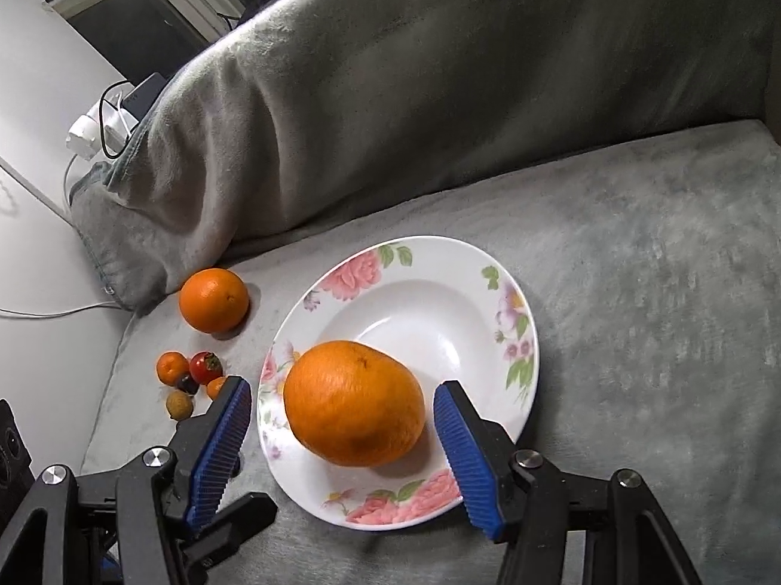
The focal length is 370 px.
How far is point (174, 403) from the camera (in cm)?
32.0
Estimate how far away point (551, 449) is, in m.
0.146
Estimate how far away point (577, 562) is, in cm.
10.5
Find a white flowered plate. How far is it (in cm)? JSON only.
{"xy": [433, 301], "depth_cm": 22.6}
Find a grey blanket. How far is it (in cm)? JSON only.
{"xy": [470, 48], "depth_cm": 18.8}
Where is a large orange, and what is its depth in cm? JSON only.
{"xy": [354, 404], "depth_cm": 15.0}
